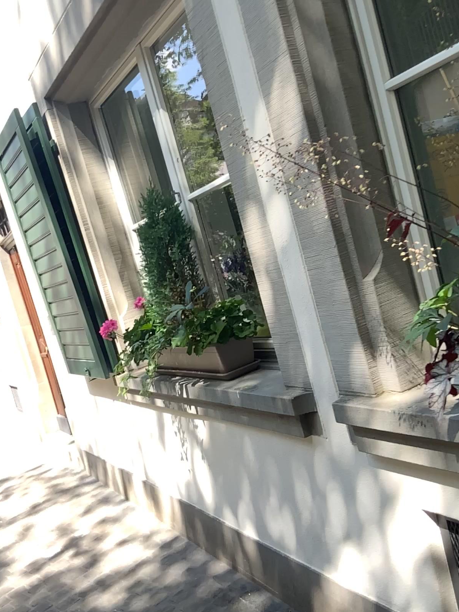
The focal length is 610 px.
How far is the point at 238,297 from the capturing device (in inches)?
107

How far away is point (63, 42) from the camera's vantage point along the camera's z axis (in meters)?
2.76

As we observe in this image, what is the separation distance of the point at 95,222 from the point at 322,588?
2.11 meters

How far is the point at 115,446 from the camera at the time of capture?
3.87 meters

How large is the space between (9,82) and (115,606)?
2.94 m

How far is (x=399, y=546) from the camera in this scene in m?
1.69

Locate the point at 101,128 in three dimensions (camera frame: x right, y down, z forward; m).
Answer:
(-0.68, -0.94, 3.24)

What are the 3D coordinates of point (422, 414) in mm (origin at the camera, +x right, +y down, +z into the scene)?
(449, 253, 1432)

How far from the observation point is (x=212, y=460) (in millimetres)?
2615

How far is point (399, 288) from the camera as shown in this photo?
1607 millimetres

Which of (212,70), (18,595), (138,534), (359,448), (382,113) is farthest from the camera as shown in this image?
(138,534)

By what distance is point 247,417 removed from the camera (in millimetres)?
2287

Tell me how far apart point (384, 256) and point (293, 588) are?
1372 mm

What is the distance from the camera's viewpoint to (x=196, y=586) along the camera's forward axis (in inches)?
104

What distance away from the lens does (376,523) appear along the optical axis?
5.75 ft

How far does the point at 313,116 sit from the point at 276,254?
43 cm

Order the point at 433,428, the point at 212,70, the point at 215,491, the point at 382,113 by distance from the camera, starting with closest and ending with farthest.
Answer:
the point at 433,428
the point at 382,113
the point at 212,70
the point at 215,491

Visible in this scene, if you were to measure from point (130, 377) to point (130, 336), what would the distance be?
0.61 feet

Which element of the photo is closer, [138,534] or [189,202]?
[189,202]

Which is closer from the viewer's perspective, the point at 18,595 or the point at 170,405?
the point at 170,405

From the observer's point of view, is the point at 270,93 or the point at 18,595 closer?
the point at 270,93

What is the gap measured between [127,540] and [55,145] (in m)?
2.17

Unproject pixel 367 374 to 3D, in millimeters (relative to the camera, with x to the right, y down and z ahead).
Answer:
(368, 182, 1635)
